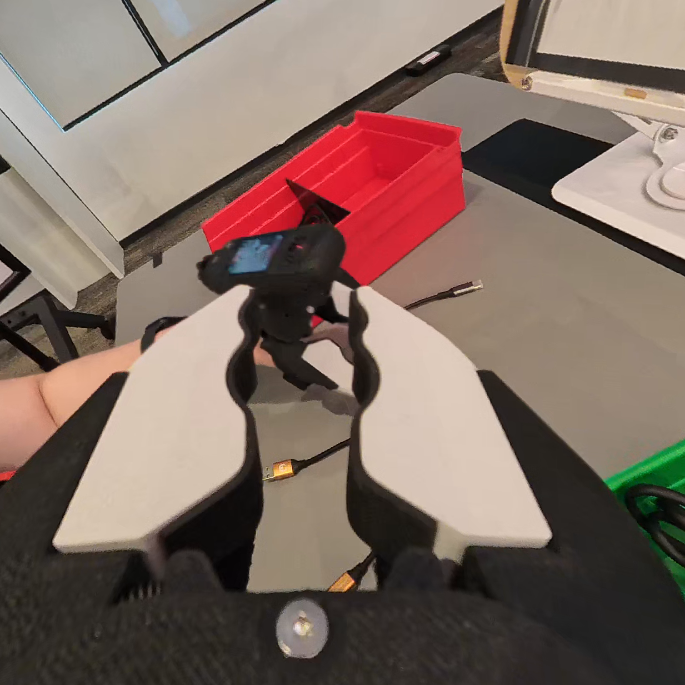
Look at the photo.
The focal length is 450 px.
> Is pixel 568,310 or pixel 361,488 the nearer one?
Pixel 361,488.
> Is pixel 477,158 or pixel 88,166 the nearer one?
Pixel 477,158.
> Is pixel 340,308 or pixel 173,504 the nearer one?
Pixel 173,504.
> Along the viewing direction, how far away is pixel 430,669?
50 mm.
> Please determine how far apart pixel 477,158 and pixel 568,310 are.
309 mm.
